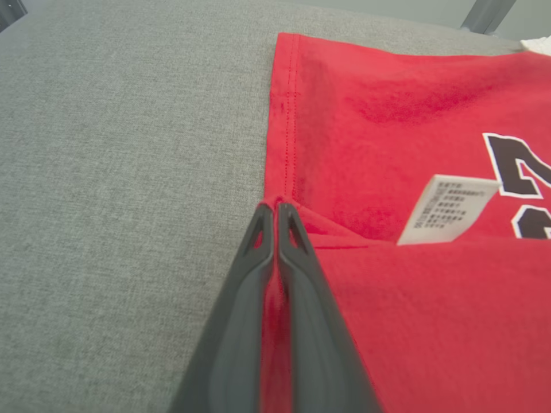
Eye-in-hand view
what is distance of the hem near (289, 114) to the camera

It's roughly 0.181 m from the lens.

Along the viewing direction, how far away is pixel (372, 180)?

Pixel (372, 180) sits about 0.157 m away.

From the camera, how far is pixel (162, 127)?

About 0.171 m.

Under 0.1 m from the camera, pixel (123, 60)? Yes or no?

no

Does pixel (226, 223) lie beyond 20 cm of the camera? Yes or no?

no

